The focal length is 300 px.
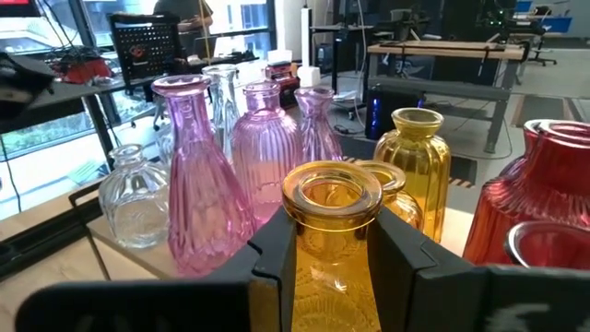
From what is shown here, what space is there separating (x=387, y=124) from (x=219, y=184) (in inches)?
108.15

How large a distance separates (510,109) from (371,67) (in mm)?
1923

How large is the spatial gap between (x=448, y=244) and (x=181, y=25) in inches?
100.31

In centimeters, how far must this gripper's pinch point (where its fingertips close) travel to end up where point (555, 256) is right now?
8.9

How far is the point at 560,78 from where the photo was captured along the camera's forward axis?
174.43 inches

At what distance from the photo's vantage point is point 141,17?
74.27 inches

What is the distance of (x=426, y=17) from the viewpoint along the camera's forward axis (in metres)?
3.245

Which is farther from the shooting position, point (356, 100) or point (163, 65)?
point (356, 100)

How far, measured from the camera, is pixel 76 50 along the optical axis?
2155mm

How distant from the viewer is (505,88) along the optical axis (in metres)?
2.483

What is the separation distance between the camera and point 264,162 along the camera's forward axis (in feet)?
0.798

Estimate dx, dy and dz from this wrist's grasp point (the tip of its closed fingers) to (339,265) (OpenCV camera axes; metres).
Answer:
(0.002, 0.013, -0.014)

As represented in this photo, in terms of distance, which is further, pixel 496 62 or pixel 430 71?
pixel 430 71

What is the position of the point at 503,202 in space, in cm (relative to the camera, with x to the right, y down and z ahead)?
(10.4, 1.8, 15.3)

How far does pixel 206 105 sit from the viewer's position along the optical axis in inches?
7.58

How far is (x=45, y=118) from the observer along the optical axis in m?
0.765

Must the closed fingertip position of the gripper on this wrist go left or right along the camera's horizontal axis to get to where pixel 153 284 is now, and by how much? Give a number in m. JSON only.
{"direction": "left", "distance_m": 0.028}

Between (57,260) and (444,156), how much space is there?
1.817 feet

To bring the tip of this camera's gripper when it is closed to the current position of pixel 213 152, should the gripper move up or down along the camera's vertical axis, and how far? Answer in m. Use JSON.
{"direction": "up", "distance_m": 0.029}

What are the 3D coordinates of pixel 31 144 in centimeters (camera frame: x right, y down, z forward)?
(-263.5, -22.4, 288.7)

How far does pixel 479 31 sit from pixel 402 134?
3.518 metres

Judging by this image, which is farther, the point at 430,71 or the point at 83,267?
the point at 430,71

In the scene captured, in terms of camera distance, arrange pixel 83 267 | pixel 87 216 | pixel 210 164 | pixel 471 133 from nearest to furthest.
pixel 210 164
pixel 87 216
pixel 83 267
pixel 471 133

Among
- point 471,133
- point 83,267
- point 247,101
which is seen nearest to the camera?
point 247,101

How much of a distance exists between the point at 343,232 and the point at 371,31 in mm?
3282

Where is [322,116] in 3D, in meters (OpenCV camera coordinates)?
(0.019, -0.048, 0.283)

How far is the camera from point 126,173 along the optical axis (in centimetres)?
24.7
